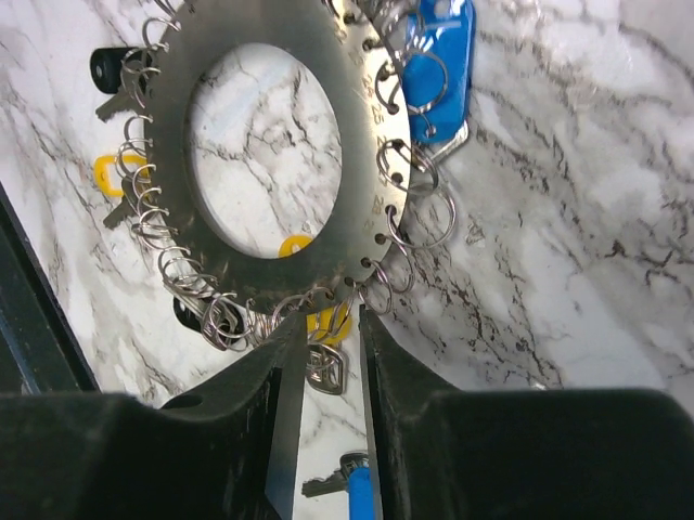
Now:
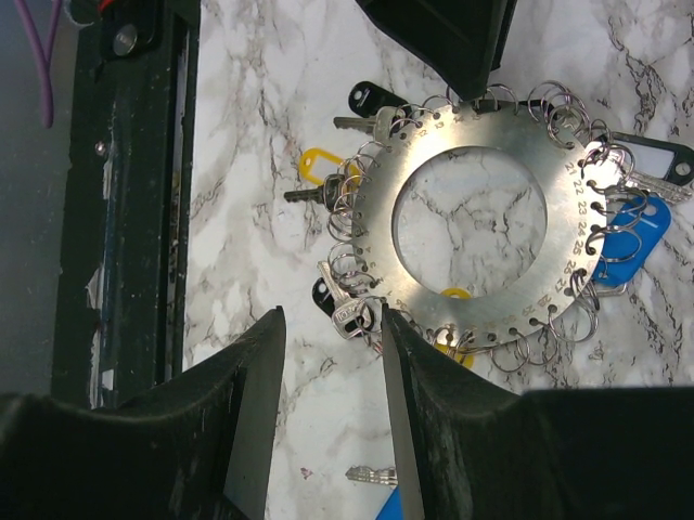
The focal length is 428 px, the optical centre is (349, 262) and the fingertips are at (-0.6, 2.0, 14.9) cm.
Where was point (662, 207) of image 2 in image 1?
out of view
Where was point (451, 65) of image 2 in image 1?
out of view
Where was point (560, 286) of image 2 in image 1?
[384, 177]
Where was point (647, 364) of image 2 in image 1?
[539, 214]
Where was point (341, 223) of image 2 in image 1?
[156, 228]
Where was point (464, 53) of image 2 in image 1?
out of view
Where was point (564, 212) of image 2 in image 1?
[340, 76]
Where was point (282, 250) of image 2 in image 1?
[134, 285]
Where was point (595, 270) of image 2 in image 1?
[414, 131]
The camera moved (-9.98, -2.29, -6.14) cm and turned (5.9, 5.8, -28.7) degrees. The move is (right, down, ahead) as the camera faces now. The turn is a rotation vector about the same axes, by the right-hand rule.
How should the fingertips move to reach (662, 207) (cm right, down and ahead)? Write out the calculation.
Match in image 1: out of view, so can't triangulate
Depth ≈ 20.5 cm
Right of the camera ≈ 15.2 cm
Down from the camera ≈ -2.7 cm
Offset = (right, down, depth) - fingertips = (15.2, -2.7, 20.5) - (-0.6, 2.0, 14.9) = (15.8, -4.7, 5.6) cm
Between the fingers? no
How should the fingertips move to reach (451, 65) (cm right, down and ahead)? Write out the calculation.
Match in image 1: out of view, so can't triangulate
Depth ≈ 20.6 cm
Right of the camera = (x - centre x) · depth / focal length = (451 - 349) · 20.6 / 428 = 4.9 cm
Down from the camera = (y - centre y) · depth / focal length = (65 - 262) · 20.6 / 428 = -9.5 cm
Offset = (right, down, depth) - fingertips = (4.9, -9.5, 20.6) - (-0.6, 2.0, 14.9) = (5.5, -11.5, 5.7) cm
Between the fingers? no
